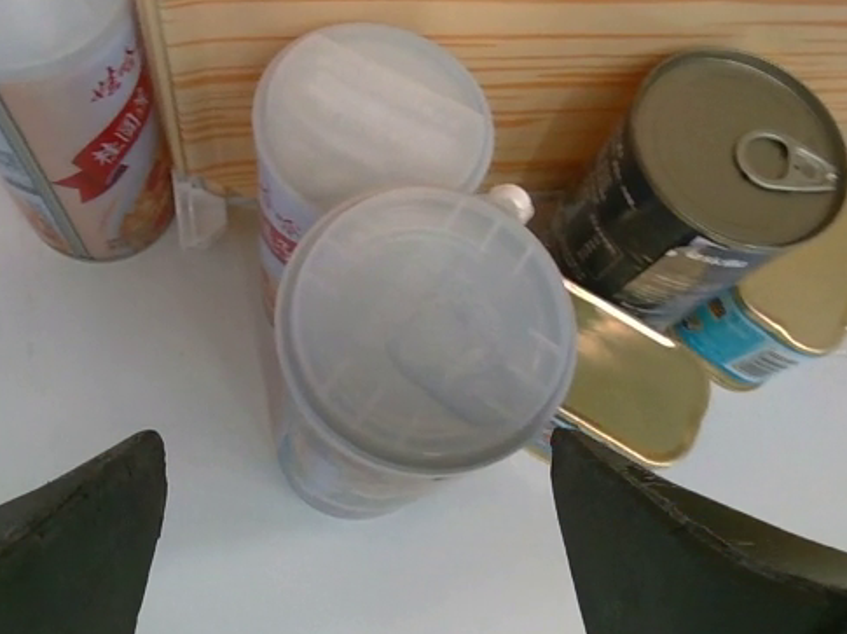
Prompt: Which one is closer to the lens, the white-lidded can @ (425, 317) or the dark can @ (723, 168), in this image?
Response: the white-lidded can

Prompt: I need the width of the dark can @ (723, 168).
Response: about 6.3 centimetres

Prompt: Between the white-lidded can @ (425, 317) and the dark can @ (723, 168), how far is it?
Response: about 13.6 centimetres

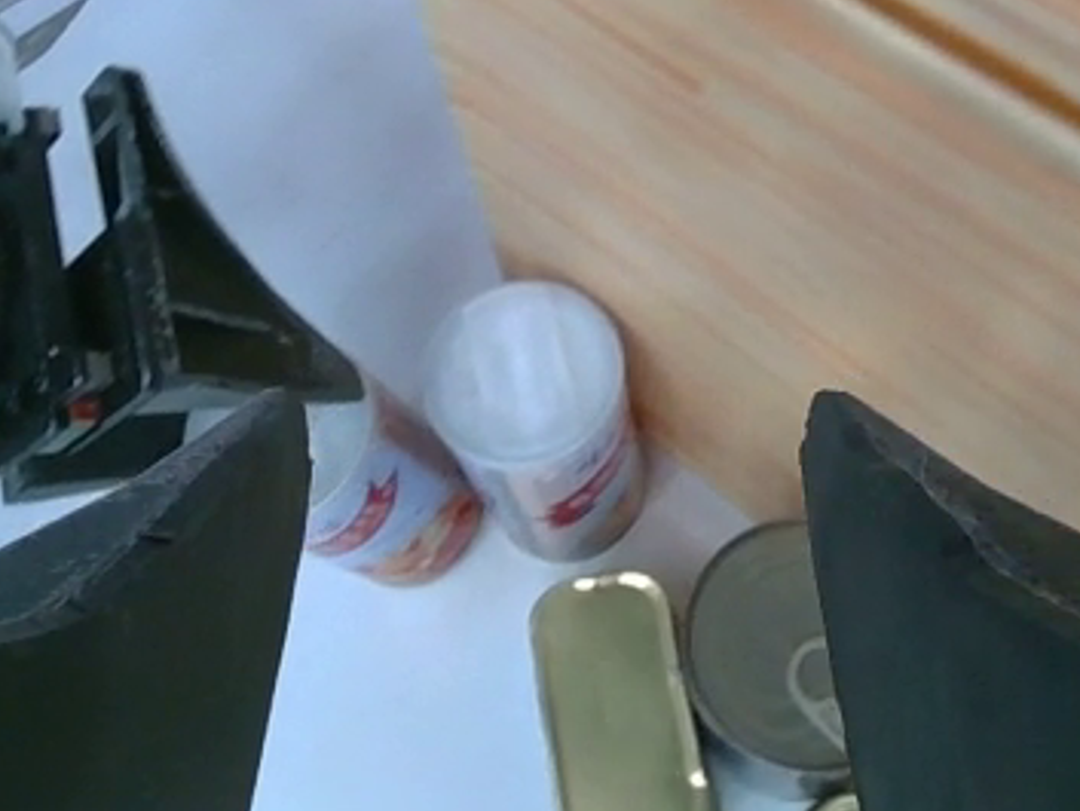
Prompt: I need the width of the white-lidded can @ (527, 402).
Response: about 6.0 centimetres

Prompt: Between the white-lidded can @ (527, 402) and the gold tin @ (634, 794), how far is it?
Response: about 13.5 centimetres

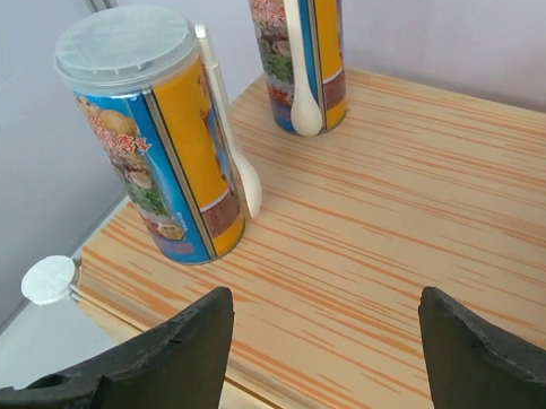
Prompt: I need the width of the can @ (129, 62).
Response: about 6.1 centimetres

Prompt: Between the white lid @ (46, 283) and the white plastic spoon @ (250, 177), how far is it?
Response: about 15.4 centimetres

